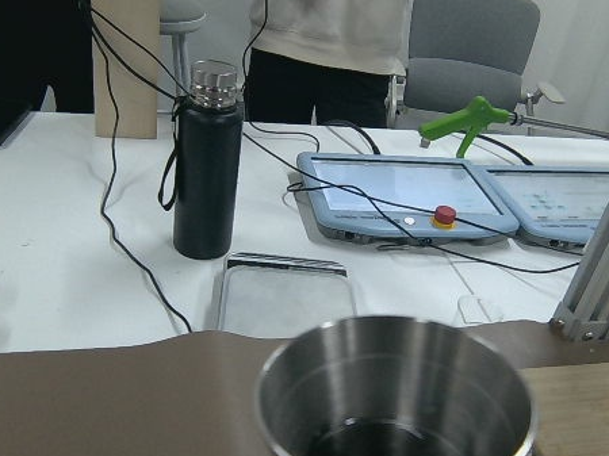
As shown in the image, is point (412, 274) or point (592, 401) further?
point (412, 274)

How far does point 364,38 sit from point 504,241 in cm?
65.9

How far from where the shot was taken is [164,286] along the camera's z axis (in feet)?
2.322

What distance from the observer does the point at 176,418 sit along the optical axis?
1.387 feet

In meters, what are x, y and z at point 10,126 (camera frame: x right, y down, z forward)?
(-0.441, -0.152, 0.966)

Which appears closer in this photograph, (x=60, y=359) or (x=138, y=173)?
(x=60, y=359)

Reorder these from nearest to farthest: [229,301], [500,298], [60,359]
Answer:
[60,359]
[229,301]
[500,298]

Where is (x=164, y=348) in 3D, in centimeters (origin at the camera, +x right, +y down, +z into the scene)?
(-10.4, 9.0, 47.1)

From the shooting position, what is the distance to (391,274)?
795mm

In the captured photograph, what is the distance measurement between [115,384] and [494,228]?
0.598 m

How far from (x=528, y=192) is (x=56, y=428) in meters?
0.812

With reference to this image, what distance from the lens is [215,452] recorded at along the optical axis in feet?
1.327

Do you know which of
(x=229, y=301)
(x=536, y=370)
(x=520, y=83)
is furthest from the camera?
(x=520, y=83)

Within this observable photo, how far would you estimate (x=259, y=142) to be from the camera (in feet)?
3.513

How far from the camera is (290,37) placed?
4.578 feet

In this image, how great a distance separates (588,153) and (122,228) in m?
0.936

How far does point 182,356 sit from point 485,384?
0.314 metres

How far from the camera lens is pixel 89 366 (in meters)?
0.452

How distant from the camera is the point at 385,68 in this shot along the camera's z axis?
143.1 cm

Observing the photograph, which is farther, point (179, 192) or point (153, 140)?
point (153, 140)

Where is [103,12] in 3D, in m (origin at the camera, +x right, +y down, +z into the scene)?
(-0.284, -0.305, 0.911)

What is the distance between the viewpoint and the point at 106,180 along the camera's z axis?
888 mm

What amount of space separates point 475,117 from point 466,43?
1.204 metres
